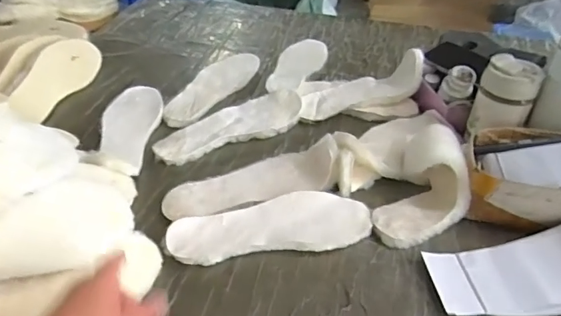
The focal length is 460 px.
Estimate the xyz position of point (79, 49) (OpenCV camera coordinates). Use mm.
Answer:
(-393, -212, 896)

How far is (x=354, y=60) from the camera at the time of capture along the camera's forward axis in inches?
40.02

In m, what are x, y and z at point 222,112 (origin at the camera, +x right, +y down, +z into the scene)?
(-0.104, -0.082, 0.822)

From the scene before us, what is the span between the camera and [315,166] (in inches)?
27.12

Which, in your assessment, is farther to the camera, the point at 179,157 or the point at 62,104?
the point at 62,104

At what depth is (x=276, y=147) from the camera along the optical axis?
77.2 cm

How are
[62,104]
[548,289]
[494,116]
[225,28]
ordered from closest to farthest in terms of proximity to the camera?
1. [548,289]
2. [494,116]
3. [62,104]
4. [225,28]

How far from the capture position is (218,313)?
1.734 feet

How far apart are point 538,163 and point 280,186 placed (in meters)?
0.360

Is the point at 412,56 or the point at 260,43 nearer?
the point at 412,56

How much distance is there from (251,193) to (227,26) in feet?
1.946

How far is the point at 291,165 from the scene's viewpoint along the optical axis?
70.9 cm

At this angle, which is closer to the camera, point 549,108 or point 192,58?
point 549,108

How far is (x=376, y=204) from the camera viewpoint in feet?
2.218

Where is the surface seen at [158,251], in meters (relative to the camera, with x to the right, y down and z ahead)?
(-0.150, 0.115, 0.566)

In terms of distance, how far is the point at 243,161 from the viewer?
76.0 centimetres

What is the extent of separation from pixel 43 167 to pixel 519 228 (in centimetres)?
61.3

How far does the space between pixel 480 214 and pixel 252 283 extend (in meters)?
0.328

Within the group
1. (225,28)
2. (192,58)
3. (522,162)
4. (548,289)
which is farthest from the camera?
(225,28)

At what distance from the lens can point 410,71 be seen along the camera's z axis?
0.855 m

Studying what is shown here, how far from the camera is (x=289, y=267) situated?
582mm

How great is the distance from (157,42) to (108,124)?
34.5cm

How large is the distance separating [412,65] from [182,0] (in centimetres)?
66.8
